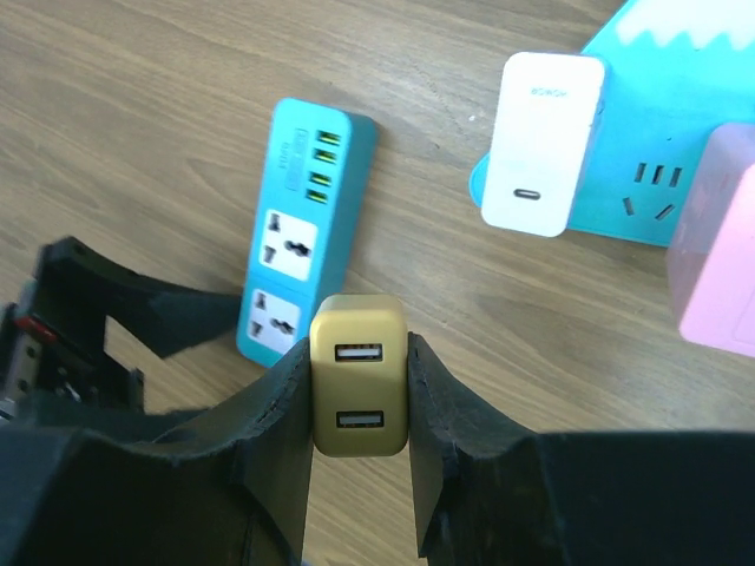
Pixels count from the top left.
**Question:** Is this statement false or true: the yellow plug is not to the left of the white charger?
**Answer:** false

**Question:** Measuring sideways from the white charger, which edge of the frame, left or right, could a ruler reach in the shortest distance?
**Answer:** right

**Question:** Suppose a cable pulls the blue power strip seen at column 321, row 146 and the yellow plug toward the lens at the same speed. Does the yellow plug arrive first?
**Answer:** yes

**Question:** If the photo is revealed on screen with an upward wipe, which of the white charger or the yellow plug shows up first?
**Answer:** the yellow plug

**Question:** Suppose you list the objects from nearest to farthest relative to the camera. Is the white charger listed later than the blue power strip?
**Answer:** no

